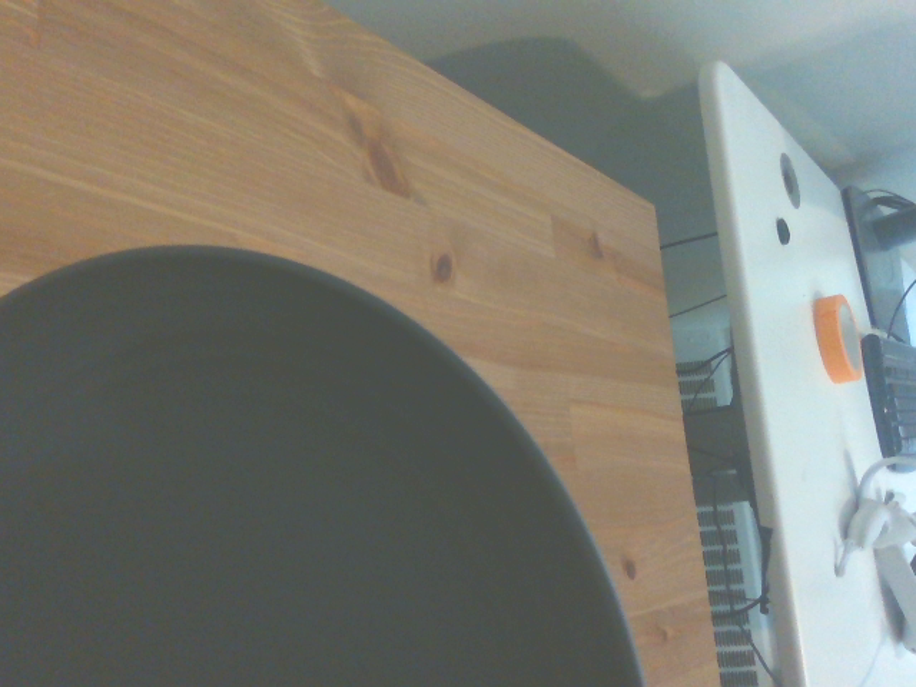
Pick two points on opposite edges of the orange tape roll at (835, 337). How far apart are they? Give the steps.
Physical span: about 8.7 cm
Edge pixels: (828, 297), (849, 380)
Apparent span = sqrt((849 - 828)^2 + (380 - 297)^2) = 86 px
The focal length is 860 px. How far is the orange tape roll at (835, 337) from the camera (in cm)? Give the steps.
Distance = focal length * physical span / apparent span = 860 * 8.7 / 86 = 87.0 cm
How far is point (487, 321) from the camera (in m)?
0.470
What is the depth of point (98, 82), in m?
0.309
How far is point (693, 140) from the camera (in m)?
1.009
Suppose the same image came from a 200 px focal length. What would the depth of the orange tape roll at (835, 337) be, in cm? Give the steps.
Distance = focal length * physical span / apparent span = 200 * 8.7 / 86 = 20.2 cm
